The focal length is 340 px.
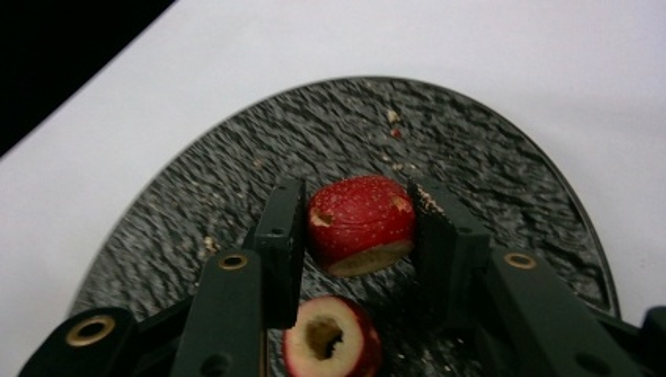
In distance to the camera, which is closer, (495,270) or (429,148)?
(495,270)

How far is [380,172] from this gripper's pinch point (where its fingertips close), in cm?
3.8

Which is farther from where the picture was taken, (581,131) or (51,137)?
(51,137)

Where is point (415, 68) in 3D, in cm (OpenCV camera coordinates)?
(4.8, -6.9, 19.6)

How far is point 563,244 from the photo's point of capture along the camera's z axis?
96 mm

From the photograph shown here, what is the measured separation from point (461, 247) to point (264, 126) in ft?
0.461

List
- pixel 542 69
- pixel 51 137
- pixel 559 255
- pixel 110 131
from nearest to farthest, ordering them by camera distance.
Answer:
pixel 559 255, pixel 542 69, pixel 110 131, pixel 51 137

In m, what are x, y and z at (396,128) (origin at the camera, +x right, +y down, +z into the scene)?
(0.029, -0.027, 0.152)

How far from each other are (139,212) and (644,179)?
0.223 meters

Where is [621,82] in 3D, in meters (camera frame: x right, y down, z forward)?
(0.120, -0.044, 0.141)

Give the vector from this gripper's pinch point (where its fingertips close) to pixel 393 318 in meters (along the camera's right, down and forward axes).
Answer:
(0.012, 0.037, 0.002)

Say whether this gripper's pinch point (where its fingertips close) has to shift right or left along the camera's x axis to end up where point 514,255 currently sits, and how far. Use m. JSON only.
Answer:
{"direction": "right", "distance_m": 0.027}

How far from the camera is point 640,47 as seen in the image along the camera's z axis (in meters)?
0.146

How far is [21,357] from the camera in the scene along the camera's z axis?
0.189m

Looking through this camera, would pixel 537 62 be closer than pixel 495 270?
No

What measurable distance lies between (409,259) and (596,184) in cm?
7.4

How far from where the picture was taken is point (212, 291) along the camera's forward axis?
58 mm

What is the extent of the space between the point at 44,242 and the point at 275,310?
0.262m

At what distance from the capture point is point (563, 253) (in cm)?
9.6

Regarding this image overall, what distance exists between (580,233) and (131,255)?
0.188 meters

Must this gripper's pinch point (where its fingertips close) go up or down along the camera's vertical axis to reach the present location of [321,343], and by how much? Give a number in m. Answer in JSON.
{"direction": "down", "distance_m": 0.040}

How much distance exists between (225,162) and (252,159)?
0.053 feet

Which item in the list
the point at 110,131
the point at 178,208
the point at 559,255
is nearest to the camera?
the point at 559,255

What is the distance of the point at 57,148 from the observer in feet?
1.082

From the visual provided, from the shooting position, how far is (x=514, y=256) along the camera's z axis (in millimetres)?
67

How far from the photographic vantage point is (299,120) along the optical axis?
0.179 meters

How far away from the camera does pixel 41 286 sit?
0.719 ft
